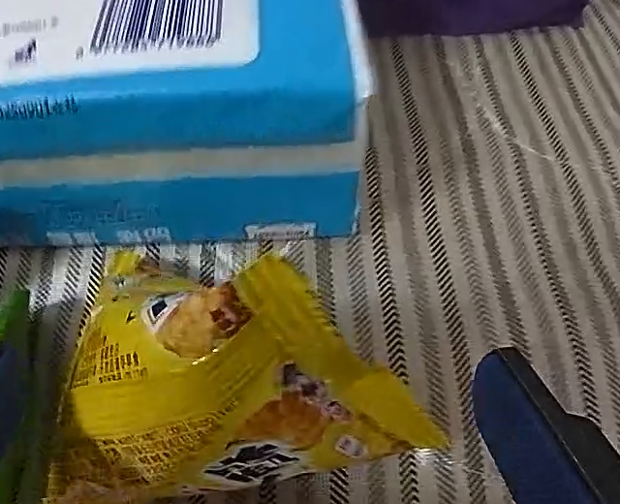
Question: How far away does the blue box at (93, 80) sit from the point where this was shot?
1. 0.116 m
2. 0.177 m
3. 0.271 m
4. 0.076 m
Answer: 1. 0.116 m

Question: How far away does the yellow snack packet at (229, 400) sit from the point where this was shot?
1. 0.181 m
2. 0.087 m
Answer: 2. 0.087 m

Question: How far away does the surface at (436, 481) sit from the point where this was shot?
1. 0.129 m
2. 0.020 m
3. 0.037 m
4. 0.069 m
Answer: 1. 0.129 m

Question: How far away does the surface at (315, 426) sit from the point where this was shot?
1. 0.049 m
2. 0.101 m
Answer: 2. 0.101 m

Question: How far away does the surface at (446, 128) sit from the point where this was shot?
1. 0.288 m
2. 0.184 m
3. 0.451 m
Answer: 2. 0.184 m

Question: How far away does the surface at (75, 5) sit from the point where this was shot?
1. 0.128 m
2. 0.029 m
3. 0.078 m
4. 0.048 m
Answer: 1. 0.128 m

